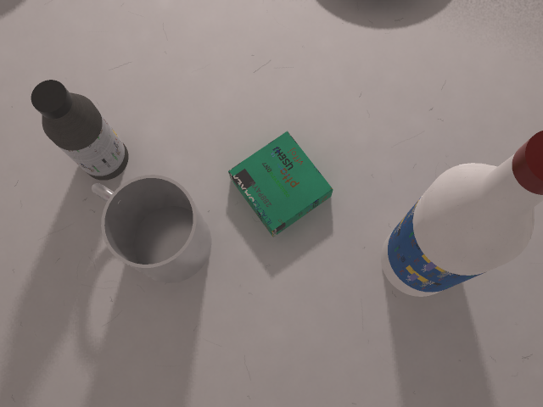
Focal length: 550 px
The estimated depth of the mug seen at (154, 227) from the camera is 579 mm.
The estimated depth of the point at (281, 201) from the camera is 559 mm.
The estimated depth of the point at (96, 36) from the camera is 647 mm.
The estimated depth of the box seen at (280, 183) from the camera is 564 mm.
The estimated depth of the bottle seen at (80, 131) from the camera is 492 mm.
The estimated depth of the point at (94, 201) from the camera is 593 mm.
